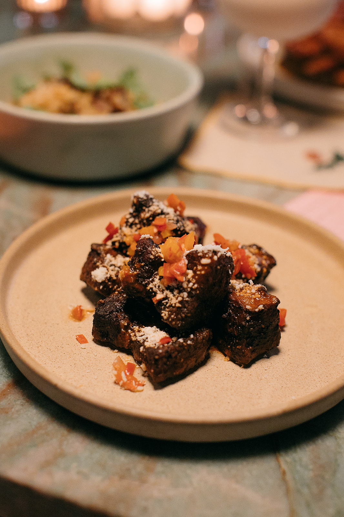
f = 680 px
Do you know how wide the smoked beef cube @ <183, 293> is?
A. 8.7 cm
B. 5.4 cm
C. 3.4 cm
B. 5.4 cm
What's the overall length of the wine glass base?
A. 7.3 cm
B. 4.2 cm
A. 7.3 cm
Roughly how long would you say the wine glass stem is?
A. 7.3 cm
B. 13.6 cm
A. 7.3 cm
What is the real-world size of the food in background bowl @ <81, 92> at its longest?
A. 3.1 cm
B. 10.6 cm
C. 1.7 cm
D. 5.8 cm
B. 10.6 cm
